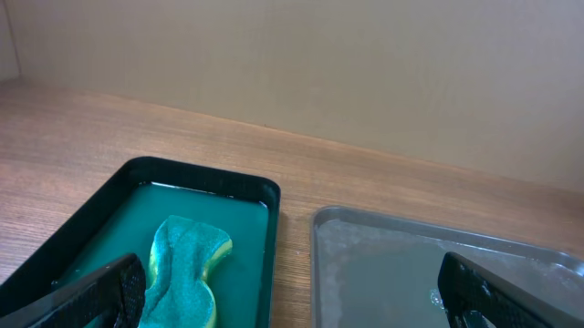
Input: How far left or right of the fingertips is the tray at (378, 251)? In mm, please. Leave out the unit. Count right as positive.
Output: 105
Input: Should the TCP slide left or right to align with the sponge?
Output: left
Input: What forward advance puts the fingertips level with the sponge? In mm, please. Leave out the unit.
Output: 140
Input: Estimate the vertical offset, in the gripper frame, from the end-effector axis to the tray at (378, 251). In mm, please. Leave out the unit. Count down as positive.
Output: 183
